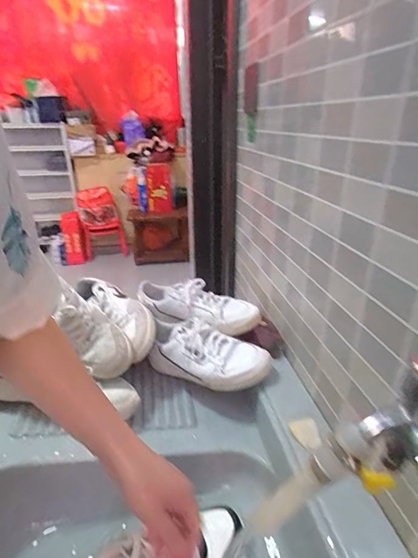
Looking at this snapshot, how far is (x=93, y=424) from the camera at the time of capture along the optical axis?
364 millimetres

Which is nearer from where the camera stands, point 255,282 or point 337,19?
point 337,19

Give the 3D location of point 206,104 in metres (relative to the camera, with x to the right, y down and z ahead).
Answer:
(-0.008, -0.664, 1.300)

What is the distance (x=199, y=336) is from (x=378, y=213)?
38.1 centimetres

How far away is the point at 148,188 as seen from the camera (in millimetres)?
2530

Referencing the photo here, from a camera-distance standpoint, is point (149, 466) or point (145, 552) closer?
point (149, 466)

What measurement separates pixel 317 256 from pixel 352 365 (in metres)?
0.16

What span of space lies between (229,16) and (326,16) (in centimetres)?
42.0

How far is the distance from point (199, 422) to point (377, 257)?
0.41m

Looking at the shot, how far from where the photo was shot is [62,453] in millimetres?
527

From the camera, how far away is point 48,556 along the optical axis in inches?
19.34

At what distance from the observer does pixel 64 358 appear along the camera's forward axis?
1.258ft

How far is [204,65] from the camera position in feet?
4.09

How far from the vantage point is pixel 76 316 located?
58.0 cm

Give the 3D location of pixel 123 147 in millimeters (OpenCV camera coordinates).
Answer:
(-667, -1025, 2662)

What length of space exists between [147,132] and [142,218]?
0.63 metres

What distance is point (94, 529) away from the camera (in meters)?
0.52

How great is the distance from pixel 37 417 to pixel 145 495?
308 mm

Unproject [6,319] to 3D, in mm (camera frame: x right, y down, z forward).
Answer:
(-185, 37, 312)

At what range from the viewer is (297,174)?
52.0 centimetres

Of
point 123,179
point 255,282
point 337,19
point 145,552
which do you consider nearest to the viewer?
point 337,19

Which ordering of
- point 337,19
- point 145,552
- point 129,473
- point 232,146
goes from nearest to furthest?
point 129,473 → point 337,19 → point 145,552 → point 232,146

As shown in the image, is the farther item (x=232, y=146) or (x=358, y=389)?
(x=232, y=146)
